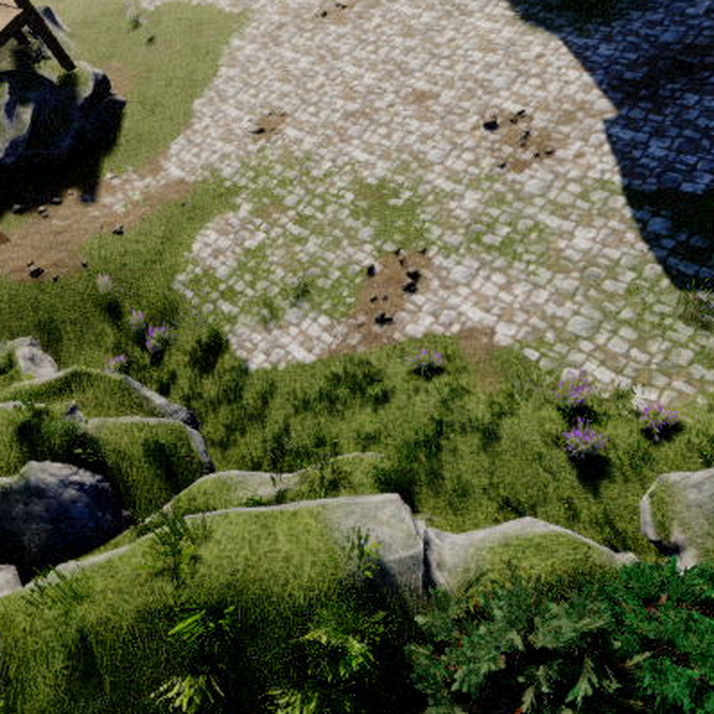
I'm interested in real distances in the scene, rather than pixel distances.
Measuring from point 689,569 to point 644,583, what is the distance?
611 millimetres

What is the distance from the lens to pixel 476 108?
1587 centimetres

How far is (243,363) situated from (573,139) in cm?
926

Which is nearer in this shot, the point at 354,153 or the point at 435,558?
the point at 435,558

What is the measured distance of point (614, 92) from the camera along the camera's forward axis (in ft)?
48.8

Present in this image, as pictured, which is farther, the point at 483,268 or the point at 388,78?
the point at 388,78

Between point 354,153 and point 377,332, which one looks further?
point 354,153

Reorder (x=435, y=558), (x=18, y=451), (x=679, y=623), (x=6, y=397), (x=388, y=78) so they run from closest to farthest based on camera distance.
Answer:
(x=679, y=623) → (x=435, y=558) → (x=18, y=451) → (x=6, y=397) → (x=388, y=78)

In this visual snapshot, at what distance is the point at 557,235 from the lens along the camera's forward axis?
13070 mm

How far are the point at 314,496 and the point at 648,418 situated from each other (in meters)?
5.75

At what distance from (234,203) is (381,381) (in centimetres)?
782

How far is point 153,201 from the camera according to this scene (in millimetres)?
17578

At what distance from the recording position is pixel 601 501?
31.0 feet

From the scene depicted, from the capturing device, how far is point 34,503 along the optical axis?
9483mm

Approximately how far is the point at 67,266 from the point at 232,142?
635 centimetres

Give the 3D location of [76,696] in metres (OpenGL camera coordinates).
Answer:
(-3.53, -4.27, -6.52)

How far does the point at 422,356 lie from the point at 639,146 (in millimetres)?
6884

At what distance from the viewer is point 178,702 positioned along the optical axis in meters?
6.48

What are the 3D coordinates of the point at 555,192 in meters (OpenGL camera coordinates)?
(4.30, 3.57, -13.70)

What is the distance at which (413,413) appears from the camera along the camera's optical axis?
36.7 feet

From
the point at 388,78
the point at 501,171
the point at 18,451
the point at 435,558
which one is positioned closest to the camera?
the point at 435,558

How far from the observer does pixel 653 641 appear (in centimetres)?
654

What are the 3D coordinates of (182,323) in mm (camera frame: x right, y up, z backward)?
(-4630, 827, -14740)
